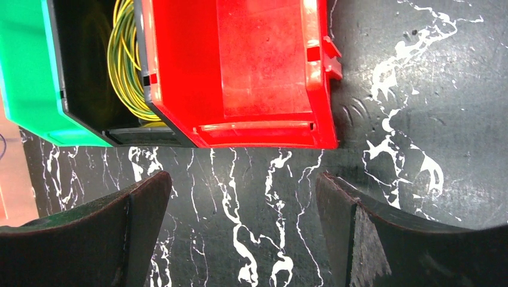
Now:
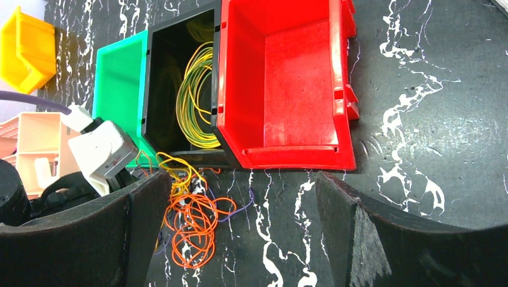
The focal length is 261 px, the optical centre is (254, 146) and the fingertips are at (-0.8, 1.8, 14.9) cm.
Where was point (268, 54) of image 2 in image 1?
out of view
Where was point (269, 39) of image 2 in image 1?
out of view
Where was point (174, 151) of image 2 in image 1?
[114, 128]
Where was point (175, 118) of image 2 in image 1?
[110, 83]
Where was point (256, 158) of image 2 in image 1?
[213, 136]
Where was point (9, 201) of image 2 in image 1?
out of view
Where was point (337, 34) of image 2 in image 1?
out of view
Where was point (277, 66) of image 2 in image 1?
[233, 6]
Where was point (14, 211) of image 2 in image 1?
out of view
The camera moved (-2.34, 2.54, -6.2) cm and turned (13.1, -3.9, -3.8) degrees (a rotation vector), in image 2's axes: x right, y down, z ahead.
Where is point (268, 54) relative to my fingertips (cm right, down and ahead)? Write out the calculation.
Match in image 1: out of view, so can't triangulate
Estimated depth ≈ 31.7 cm
Right of the camera = (x − centre x) × depth / focal length = (268 − 254) × 31.7 / 261 = 1.7 cm
Down from the camera = (y − centre y) × depth / focal length = (54 − 146) × 31.7 / 261 = -11.2 cm
Offset = (right, down, depth) − fingertips = (1.7, -11.2, 31.7) − (-0.8, 1.8, 14.9) = (2.5, -13.0, 16.8) cm
Between the fingers? no
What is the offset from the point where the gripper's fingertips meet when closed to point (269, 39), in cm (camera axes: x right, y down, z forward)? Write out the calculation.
Match in image 1: out of view, so can't triangulate
Estimated depth ≈ 31.8 cm
Right of the camera ≈ 1.8 cm
Down from the camera ≈ -13.2 cm
Offset = (right, down, depth) − fingertips = (1.8, -13.2, 31.8) − (-0.8, 1.8, 14.9) = (2.6, -15.0, 16.9) cm
Between the fingers? no
